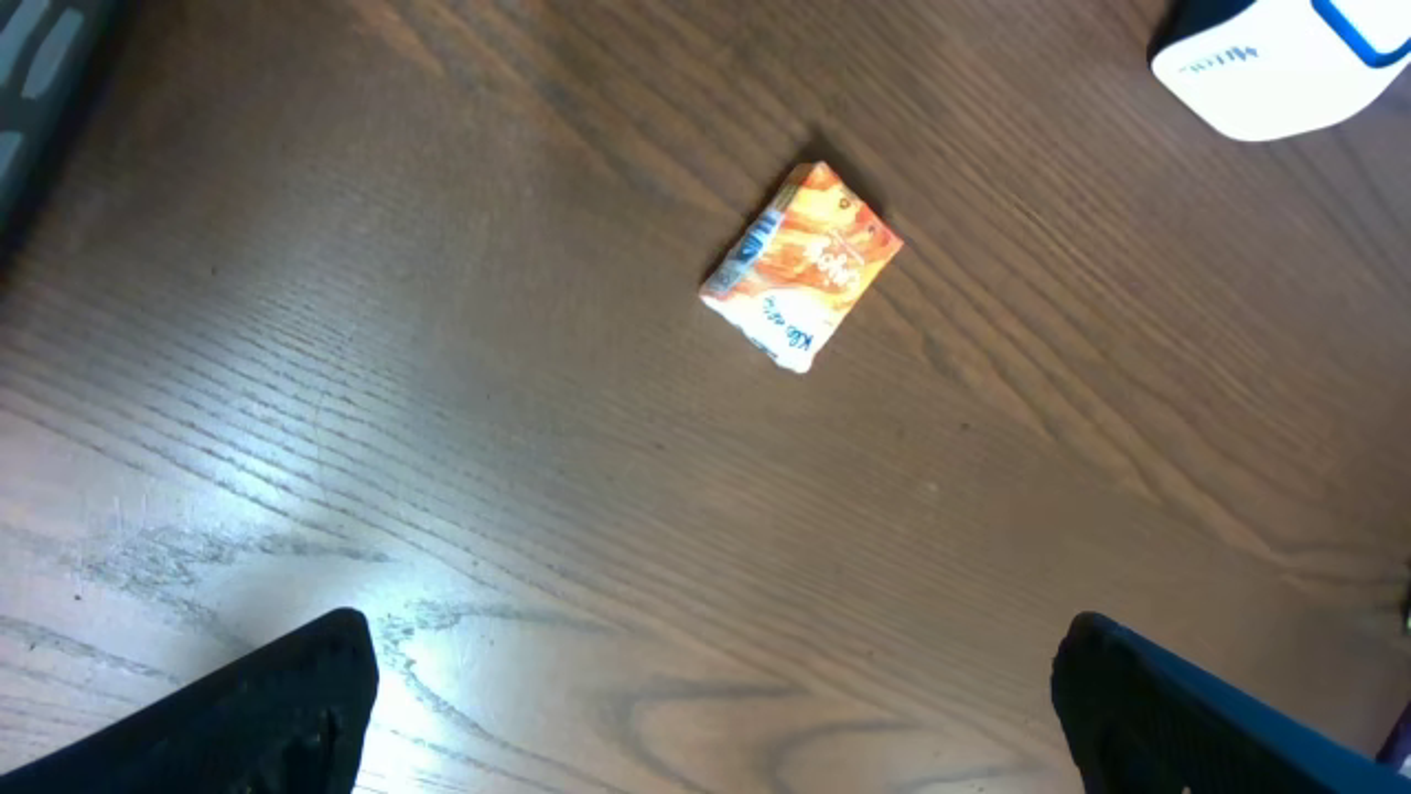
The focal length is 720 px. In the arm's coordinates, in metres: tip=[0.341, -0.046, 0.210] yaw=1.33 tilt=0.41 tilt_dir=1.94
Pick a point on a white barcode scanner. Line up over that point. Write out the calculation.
White barcode scanner: at (1275, 65)
Spot straight below the gripper: (529, 368)
Gap right in the picture ≈ 0.327 m
Gap up in the picture ≈ 0.134 m
Picture right, in the arm's axes = (cos(yaw), sin(yaw)) = (cos(1.33), sin(1.33)) = (0.238, 0.971)
Picture up, in the arm's axes = (-sin(yaw), cos(yaw)) = (-0.971, 0.238)
Move = gap right × picture right + gap up × picture up = 0.327 × (0.238, 0.971) + 0.134 × (-0.971, 0.238) = (-0.052, 0.349) m
New position = tip + move = (0.341, -0.046) + (-0.052, 0.349) = (0.289, 0.303) m
Distance to move = √((-0.052)² + 0.349²) = 0.353 m
Lined up before the move (within 0.02 m)? 0.353 ≥ 0.02, so no
